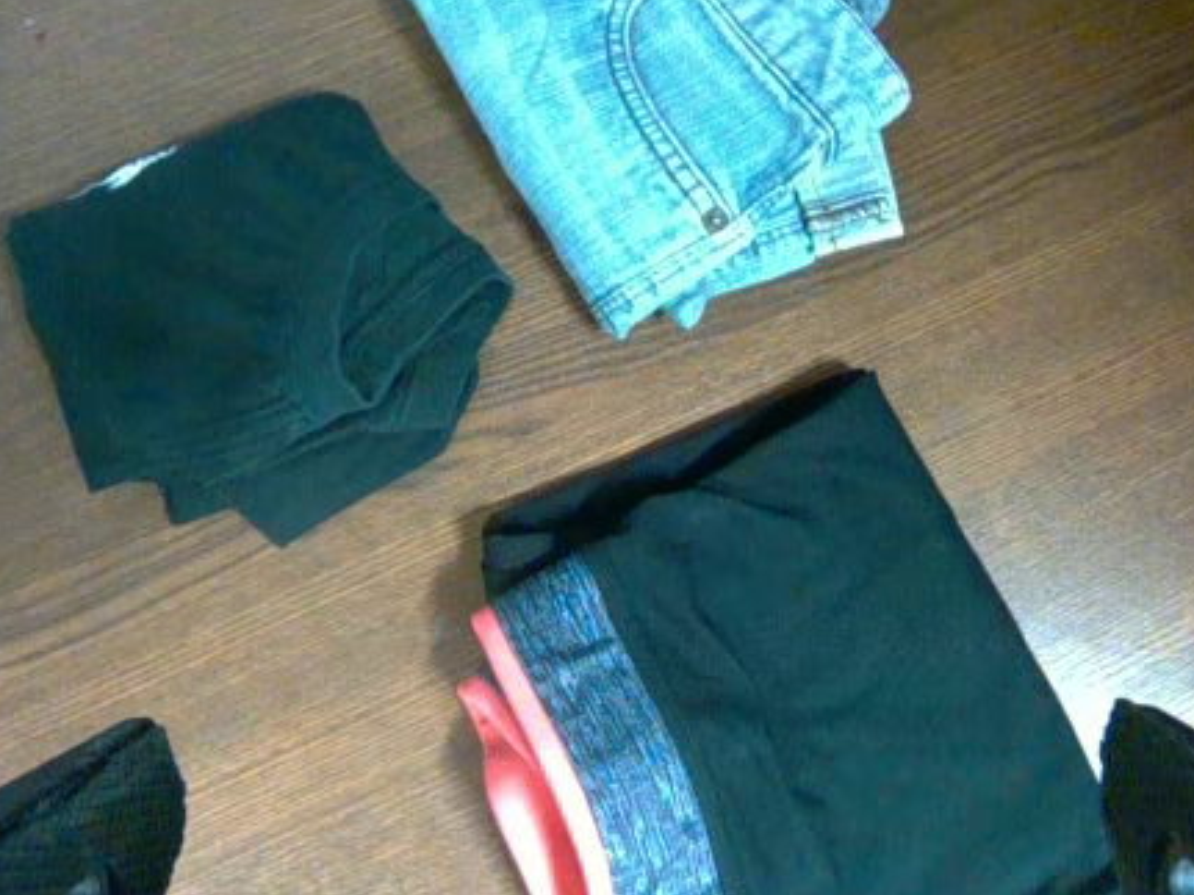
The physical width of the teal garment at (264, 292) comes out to 16.3 cm.
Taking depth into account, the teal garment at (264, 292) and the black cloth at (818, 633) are 24.4 cm apart.
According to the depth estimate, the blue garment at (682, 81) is 35.1 cm from the camera.
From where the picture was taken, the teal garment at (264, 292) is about 33.8 cm away.
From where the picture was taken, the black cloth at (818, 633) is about 33.6 cm away.
